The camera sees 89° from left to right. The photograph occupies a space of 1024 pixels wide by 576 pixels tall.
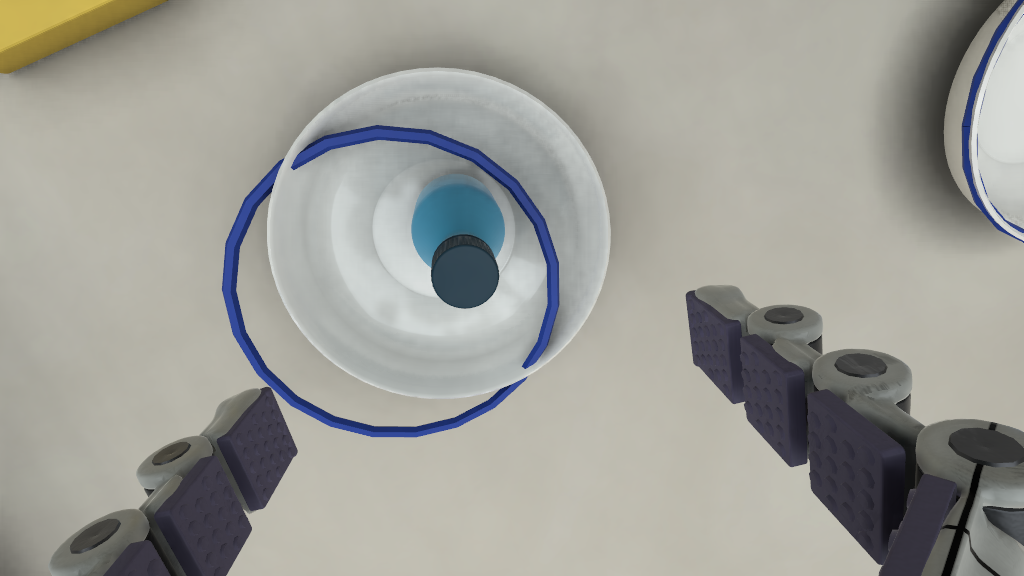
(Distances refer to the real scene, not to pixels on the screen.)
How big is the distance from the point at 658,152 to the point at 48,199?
15.76 inches

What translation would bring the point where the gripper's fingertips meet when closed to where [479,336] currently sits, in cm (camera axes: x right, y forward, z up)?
(-1.6, 23.1, -1.1)

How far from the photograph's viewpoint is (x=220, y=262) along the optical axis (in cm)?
35.7

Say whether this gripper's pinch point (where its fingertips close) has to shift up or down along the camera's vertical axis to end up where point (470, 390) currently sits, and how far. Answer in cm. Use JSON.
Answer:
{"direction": "down", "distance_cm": 4.4}

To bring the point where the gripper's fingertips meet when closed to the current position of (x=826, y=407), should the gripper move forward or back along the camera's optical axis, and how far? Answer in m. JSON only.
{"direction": "back", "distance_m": 0.060}

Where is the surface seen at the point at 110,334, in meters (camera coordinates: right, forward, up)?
(-0.279, 0.364, -0.032)

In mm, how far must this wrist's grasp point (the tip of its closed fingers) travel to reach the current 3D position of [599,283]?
199

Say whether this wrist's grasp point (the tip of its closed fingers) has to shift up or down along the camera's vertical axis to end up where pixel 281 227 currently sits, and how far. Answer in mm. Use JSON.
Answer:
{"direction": "up", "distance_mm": 59}

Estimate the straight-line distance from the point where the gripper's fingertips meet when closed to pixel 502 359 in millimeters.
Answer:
218

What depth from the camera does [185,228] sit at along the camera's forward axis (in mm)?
347

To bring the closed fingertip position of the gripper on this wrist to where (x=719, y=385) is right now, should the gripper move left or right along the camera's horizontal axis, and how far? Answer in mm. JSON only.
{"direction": "right", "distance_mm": 60}

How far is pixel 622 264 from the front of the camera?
1.300ft

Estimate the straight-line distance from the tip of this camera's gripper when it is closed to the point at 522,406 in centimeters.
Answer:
28.8

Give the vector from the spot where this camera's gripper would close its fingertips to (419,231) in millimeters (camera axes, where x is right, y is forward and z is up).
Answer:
(-44, 143, 55)

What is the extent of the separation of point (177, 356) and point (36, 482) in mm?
153

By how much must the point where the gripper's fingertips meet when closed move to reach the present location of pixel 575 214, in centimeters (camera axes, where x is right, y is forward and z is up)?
(4.9, 19.9, 7.3)

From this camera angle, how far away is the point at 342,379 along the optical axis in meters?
0.398

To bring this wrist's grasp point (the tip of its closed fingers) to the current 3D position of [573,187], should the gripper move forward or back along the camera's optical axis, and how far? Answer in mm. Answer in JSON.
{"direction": "forward", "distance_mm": 188}

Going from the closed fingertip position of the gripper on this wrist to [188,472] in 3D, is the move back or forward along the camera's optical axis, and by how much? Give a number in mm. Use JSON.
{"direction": "back", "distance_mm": 33}

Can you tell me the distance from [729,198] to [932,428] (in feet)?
1.118
